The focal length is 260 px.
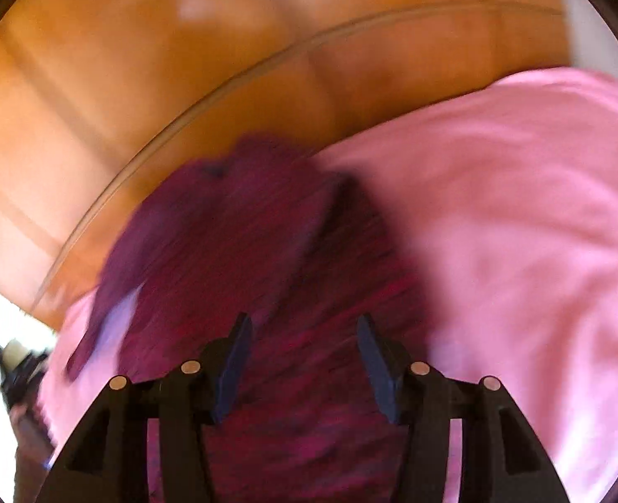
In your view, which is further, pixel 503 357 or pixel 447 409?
pixel 503 357

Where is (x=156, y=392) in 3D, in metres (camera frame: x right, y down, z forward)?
(-0.050, 0.047, 0.065)

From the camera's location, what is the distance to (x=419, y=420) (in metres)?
0.05

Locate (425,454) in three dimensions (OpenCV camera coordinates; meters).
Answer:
(0.028, 0.047, 0.041)

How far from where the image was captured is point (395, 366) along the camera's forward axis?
7.8 cm

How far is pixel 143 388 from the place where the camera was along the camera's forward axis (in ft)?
0.22

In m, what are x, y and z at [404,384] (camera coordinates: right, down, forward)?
(0.032, 0.043, 0.072)

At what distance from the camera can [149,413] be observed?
0.06 meters

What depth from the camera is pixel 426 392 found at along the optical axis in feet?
0.21

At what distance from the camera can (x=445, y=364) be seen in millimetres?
128

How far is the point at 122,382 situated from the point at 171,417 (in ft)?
0.09

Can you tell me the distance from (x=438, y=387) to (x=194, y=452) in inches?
2.81

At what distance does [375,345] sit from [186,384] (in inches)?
2.73

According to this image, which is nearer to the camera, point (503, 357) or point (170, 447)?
point (170, 447)

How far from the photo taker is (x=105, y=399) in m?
0.05

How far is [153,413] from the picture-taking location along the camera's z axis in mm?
59

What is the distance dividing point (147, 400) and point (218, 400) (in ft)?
0.08

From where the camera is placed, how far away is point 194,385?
0.07 metres
